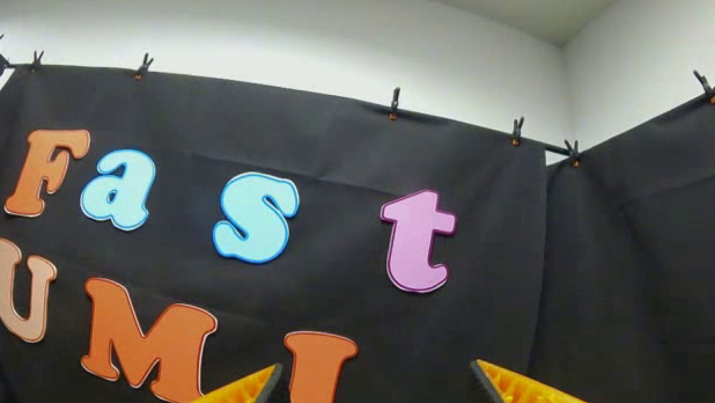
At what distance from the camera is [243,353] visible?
63.4 centimetres

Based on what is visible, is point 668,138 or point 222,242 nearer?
point 668,138

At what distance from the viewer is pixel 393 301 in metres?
0.663

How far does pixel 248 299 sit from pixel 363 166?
1.193ft

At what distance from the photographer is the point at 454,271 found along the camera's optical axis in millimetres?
681

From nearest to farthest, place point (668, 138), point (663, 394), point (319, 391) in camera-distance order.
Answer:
point (663, 394)
point (668, 138)
point (319, 391)

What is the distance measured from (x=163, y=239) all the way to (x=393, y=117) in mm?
549

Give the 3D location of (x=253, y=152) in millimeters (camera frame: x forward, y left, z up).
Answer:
(738, 206, 115)

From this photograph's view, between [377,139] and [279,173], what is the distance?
0.214 metres

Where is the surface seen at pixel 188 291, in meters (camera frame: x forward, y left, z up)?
(0.644, 0.318, -0.183)

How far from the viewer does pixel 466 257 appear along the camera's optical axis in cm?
69.1

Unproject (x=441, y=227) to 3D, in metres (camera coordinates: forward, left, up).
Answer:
(0.706, -0.159, -0.053)

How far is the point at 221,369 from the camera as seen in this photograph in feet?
2.044

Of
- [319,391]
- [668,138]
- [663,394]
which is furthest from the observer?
[319,391]

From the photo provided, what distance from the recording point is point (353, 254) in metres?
0.690

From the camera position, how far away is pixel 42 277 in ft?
1.939

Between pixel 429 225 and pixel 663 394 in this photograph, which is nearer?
pixel 663 394

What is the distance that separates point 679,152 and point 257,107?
76.5 cm

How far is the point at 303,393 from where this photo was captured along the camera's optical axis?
0.599 metres

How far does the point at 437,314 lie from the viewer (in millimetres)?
644

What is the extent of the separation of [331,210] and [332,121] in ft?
0.723

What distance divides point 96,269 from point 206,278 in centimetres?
25.2

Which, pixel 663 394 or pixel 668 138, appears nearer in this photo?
pixel 663 394
